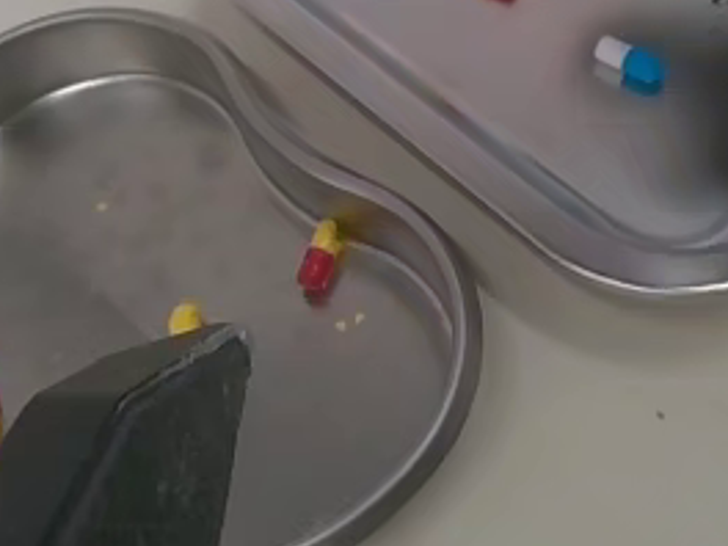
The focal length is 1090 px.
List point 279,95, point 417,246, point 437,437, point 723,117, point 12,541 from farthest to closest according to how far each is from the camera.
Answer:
point 279,95
point 723,117
point 417,246
point 437,437
point 12,541

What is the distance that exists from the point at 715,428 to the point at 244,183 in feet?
0.453

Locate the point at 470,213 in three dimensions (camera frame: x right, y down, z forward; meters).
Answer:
(0.028, -0.015, 0.280)

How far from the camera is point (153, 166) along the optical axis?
0.306m

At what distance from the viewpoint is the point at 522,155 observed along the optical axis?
11.24 inches

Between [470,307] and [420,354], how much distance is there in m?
0.026

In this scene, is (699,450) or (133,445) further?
(699,450)

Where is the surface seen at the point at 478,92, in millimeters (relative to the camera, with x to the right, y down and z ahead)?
(32, -50, 299)

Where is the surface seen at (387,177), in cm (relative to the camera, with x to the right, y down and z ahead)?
(0.7, -2.5, 29.2)

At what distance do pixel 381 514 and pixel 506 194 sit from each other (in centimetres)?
7.9

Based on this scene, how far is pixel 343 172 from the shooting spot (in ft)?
0.866

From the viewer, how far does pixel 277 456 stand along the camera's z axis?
0.255 m

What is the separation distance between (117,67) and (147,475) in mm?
255

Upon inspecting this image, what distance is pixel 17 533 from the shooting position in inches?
2.67

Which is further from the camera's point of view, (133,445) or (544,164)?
(544,164)

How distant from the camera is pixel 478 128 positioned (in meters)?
0.292

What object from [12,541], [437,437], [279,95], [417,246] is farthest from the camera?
[279,95]

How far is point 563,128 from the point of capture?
11.32 inches

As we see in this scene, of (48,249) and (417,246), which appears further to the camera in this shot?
(48,249)

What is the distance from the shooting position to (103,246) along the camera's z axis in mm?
296

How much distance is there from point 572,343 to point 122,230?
0.122 m

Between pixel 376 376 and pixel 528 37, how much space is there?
0.111 metres

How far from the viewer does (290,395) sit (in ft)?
0.860
